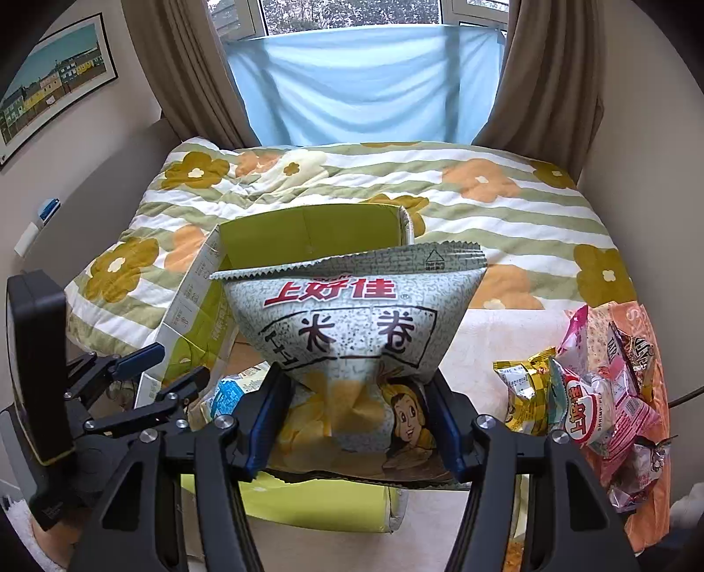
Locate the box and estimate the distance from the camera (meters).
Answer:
(308, 229), 0.324 meters

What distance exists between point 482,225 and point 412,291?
720mm

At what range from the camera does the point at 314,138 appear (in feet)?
4.12

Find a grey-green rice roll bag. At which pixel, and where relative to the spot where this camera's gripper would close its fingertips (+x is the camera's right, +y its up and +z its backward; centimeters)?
(352, 317), offset (-0.1, 3.1, 4.3)

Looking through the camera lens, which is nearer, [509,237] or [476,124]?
[509,237]

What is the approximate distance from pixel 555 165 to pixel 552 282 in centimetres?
78.1

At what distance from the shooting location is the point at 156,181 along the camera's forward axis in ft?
2.76

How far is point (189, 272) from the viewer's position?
0.851 ft

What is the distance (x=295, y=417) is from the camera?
0.298 ft

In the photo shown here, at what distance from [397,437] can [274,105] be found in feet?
5.05

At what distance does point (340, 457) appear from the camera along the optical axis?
0.269 feet

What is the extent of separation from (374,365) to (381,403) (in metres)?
0.01

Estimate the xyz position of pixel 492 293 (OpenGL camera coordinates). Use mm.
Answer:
(321, 15, -564)

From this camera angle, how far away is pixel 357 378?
0.08m

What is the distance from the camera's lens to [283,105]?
3.623ft

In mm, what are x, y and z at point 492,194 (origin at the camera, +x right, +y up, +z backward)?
(466, 351, -764)

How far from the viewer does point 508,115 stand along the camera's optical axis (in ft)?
2.75

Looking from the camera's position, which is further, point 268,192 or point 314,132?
point 314,132

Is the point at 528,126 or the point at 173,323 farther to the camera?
the point at 528,126
